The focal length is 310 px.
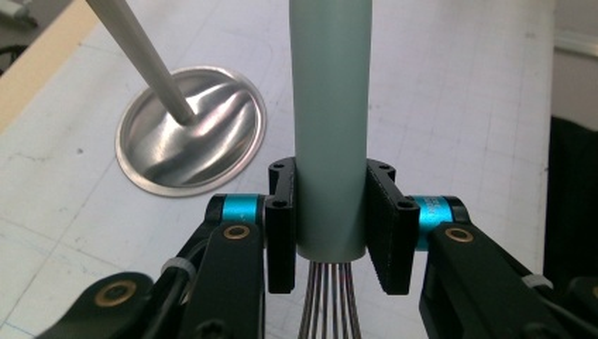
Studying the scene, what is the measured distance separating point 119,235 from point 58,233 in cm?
5.5

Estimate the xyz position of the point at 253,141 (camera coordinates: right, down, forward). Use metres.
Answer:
(-0.043, -0.026, 0.285)

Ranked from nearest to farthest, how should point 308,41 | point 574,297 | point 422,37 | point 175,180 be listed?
point 574,297 < point 308,41 < point 175,180 < point 422,37

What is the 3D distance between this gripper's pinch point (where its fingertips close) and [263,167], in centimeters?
17.0

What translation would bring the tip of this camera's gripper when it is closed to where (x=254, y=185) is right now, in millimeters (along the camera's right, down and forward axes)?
(-49, 7, 157)

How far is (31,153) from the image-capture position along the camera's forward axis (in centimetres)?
29.8

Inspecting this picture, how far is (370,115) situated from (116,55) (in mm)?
293

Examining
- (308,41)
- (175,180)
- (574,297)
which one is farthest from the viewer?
(175,180)

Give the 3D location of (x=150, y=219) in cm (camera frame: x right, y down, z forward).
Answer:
(-12.8, 4.3, 26.3)

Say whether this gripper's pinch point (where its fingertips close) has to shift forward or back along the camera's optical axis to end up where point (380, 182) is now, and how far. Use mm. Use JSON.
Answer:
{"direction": "back", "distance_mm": 24}

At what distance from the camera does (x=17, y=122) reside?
12.40 inches

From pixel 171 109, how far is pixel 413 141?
0.217 meters

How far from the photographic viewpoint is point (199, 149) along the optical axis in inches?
11.05

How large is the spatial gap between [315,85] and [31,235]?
0.307m

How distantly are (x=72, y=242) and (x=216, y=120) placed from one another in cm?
16.1

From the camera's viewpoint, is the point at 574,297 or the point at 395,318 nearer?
the point at 574,297

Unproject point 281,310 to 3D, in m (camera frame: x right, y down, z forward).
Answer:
(-0.013, 0.104, 0.227)

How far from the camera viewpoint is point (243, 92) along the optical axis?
0.308 meters

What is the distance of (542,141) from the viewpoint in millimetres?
272

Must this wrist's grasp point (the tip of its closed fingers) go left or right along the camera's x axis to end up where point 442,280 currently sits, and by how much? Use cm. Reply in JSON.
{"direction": "right", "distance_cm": 2.0}

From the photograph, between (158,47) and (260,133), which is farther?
(158,47)

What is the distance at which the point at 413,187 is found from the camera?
0.261 m

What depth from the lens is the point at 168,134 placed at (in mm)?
289

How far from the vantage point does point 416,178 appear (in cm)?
26.4

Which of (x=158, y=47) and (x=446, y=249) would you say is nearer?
(x=446, y=249)

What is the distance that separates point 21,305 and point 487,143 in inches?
16.13

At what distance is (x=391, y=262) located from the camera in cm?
7.8
